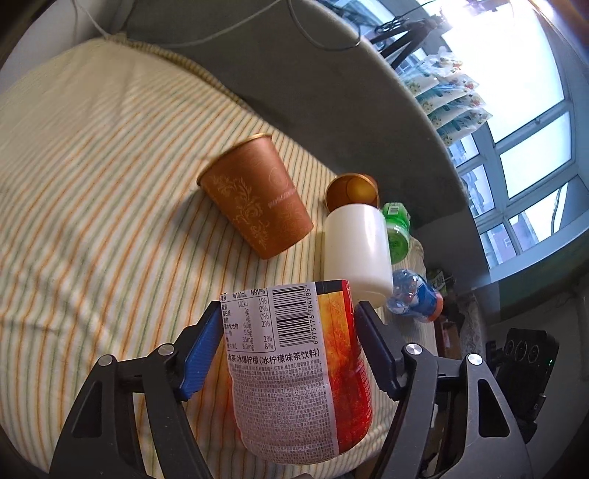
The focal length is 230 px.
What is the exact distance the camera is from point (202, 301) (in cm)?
14.8

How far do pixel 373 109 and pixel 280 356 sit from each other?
38.1 cm

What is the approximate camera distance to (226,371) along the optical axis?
13.5 cm

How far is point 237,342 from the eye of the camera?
9.4cm

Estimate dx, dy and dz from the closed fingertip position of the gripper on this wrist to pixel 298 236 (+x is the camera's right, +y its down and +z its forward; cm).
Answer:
(0.6, -4.1, 3.7)

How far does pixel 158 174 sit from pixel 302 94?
26.1 cm

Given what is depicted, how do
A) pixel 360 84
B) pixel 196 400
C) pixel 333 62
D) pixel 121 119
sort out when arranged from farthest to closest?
pixel 360 84, pixel 333 62, pixel 121 119, pixel 196 400

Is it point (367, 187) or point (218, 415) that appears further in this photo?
point (367, 187)

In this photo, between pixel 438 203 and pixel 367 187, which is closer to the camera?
pixel 367 187

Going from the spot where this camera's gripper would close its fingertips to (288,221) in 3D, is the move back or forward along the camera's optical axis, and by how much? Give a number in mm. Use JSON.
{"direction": "forward", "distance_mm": 33}

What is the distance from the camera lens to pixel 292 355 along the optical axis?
85 millimetres

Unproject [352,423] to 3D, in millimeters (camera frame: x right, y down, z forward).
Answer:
(29, 83, 79)

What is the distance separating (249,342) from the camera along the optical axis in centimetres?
9.1

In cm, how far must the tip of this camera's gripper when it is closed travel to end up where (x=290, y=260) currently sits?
9.2

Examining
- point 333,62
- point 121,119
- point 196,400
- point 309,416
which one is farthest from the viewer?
point 333,62

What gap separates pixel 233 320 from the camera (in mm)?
97

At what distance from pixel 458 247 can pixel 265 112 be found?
0.709 m

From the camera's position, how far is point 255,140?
0.150 meters

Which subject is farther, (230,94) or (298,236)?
(230,94)

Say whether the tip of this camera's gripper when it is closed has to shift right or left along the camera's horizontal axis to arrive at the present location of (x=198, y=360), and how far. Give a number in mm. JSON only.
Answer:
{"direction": "left", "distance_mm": 36}

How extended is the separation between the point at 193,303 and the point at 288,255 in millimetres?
106

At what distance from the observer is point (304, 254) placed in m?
0.237

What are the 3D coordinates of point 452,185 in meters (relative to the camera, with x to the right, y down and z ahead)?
(0.377, -0.138, 0.413)

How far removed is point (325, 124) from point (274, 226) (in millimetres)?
275

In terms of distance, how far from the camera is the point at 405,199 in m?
0.477

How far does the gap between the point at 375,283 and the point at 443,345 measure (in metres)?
0.721

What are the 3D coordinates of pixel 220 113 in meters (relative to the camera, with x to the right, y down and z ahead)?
(-0.087, -0.163, 0.238)
